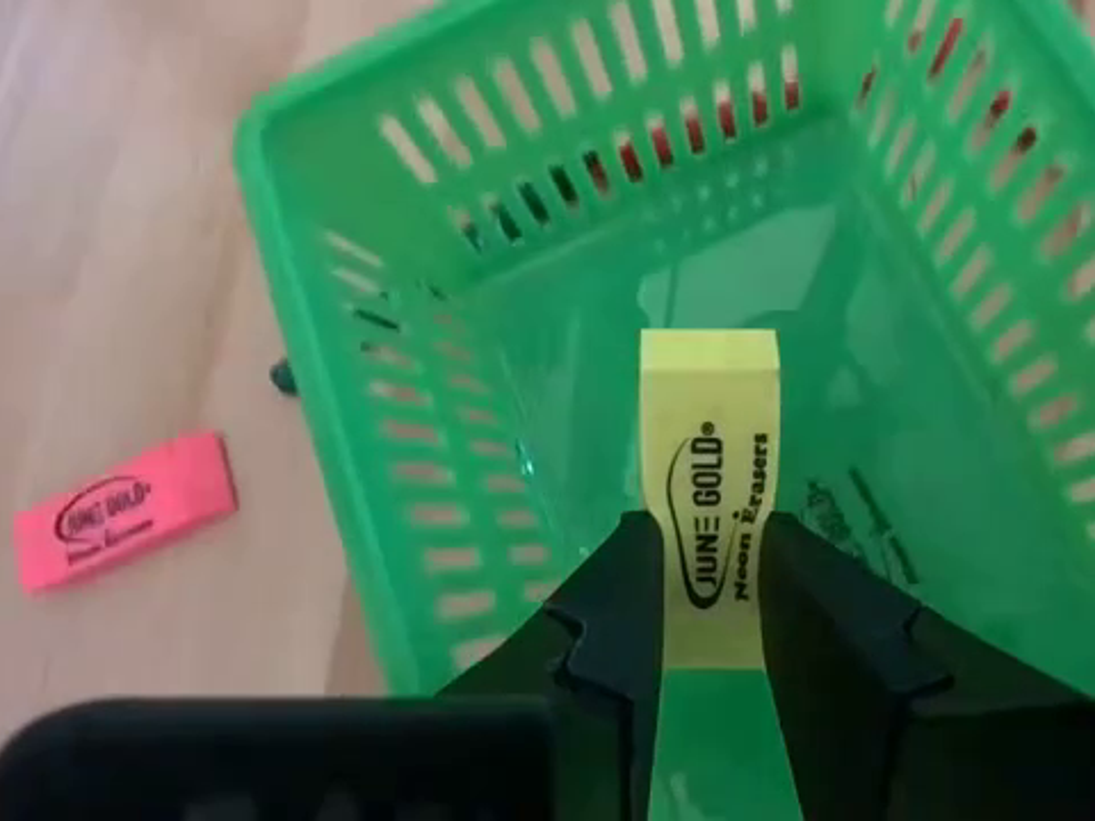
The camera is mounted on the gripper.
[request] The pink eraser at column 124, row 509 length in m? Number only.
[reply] 0.053
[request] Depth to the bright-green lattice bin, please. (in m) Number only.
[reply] 0.123
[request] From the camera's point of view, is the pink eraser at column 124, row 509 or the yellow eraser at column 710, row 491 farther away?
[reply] pink eraser
